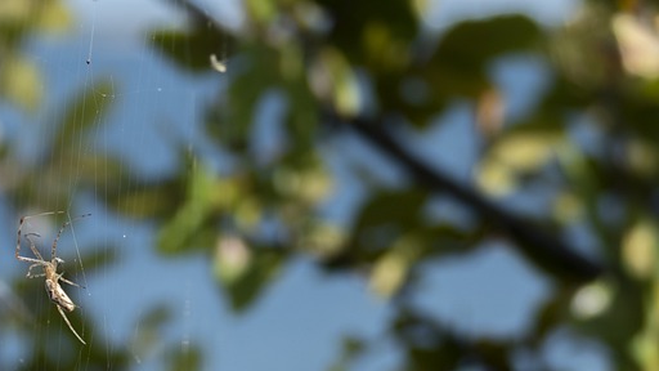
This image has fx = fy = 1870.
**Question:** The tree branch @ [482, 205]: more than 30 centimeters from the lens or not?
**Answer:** yes

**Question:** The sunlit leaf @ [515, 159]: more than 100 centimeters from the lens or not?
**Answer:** no

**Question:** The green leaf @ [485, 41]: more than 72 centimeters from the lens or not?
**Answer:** no

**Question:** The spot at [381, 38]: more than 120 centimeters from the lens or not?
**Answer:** no

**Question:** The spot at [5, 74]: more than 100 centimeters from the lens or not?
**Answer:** no

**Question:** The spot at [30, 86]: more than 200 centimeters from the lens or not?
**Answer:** no

